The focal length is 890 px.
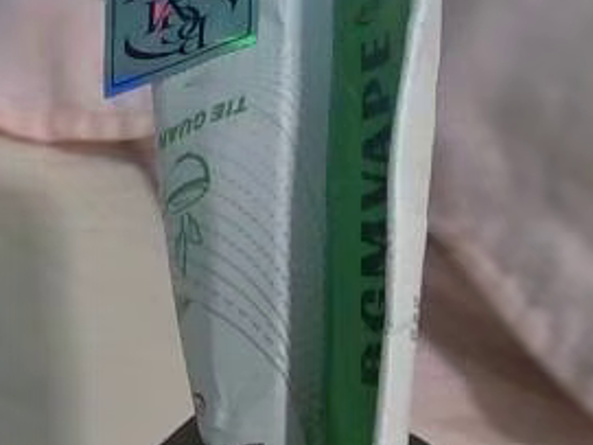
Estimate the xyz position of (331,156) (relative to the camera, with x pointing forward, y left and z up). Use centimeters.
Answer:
(8.6, -0.3, 0.6)

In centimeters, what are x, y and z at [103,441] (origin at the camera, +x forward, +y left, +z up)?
(18.4, 4.1, -4.7)

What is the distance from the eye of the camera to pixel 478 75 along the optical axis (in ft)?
0.66

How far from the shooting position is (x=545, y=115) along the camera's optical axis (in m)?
0.19

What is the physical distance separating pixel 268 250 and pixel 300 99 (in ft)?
0.05

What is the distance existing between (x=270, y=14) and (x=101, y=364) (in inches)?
4.80

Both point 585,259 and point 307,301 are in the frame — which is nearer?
point 307,301

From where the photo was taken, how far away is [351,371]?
0.247ft

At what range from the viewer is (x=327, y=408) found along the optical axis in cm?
7.6

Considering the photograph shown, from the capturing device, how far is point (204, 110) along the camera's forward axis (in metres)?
0.10

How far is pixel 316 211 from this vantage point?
8.5cm

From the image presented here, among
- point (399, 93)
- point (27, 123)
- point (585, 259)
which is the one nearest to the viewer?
point (399, 93)

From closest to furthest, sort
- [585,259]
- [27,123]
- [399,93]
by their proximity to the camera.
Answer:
1. [399,93]
2. [585,259]
3. [27,123]

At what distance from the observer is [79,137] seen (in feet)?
0.79

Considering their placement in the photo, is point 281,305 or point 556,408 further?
point 556,408

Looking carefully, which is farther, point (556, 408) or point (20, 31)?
point (20, 31)

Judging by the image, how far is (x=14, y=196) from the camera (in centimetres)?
22.7

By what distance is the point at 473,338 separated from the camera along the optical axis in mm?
201

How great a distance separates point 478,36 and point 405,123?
0.13 meters

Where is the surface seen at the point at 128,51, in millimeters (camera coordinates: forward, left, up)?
(103, 19, 19)

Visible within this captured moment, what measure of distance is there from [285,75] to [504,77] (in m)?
0.12

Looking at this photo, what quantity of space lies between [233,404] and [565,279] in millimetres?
121
